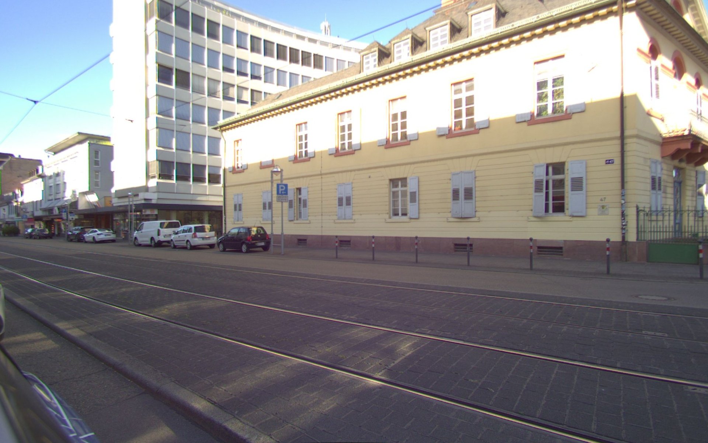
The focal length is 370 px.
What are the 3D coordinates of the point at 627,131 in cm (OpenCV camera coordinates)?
(968, -299, 1277)

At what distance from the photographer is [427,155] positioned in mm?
17652

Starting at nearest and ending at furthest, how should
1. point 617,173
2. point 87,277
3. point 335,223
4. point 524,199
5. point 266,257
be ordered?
1. point 87,277
2. point 617,173
3. point 524,199
4. point 266,257
5. point 335,223

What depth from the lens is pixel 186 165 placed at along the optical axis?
39595mm

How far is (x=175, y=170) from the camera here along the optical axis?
1522 inches

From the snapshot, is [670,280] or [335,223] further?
[335,223]

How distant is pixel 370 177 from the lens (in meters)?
19.8

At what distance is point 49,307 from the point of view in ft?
21.4

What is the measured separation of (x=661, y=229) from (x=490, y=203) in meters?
6.07

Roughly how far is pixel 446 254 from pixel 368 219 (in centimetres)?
491

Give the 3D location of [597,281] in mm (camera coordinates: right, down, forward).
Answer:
(6216, 1499, 9195)

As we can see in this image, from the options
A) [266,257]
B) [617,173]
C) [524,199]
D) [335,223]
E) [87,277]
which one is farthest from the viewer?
[335,223]

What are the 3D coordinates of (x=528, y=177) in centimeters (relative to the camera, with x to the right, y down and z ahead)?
(725, -168, 1485)

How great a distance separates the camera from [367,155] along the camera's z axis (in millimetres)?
19920

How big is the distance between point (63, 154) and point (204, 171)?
3389cm

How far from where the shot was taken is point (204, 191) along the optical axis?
40903 millimetres

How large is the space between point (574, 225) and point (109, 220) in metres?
56.7

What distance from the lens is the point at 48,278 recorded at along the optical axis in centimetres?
1054

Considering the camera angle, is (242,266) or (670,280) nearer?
(670,280)

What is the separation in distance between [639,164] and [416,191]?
8.56 m

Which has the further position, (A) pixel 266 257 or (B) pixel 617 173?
(A) pixel 266 257

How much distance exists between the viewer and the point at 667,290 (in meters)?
7.82

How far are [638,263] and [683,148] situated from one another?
18.8 ft
